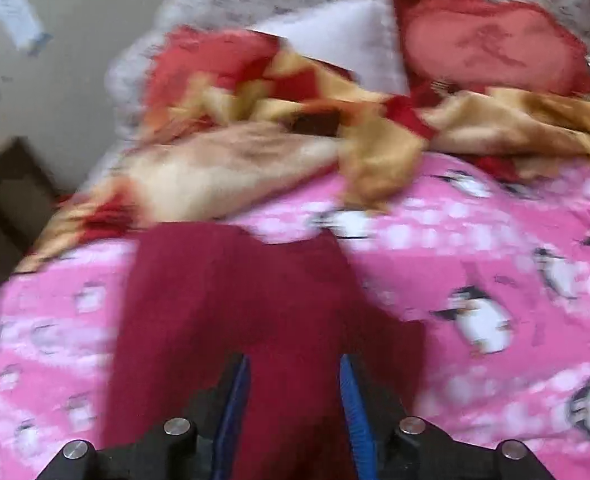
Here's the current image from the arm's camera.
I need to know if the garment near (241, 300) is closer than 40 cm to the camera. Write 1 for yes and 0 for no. 1
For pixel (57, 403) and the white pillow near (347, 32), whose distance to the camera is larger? white pillow near (347, 32)
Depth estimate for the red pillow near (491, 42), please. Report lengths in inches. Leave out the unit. 19.4
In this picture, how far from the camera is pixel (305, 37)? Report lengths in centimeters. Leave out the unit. 60.2
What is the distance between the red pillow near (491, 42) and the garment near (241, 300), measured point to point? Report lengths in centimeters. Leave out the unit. 65.3
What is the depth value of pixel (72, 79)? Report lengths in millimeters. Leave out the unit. 1132
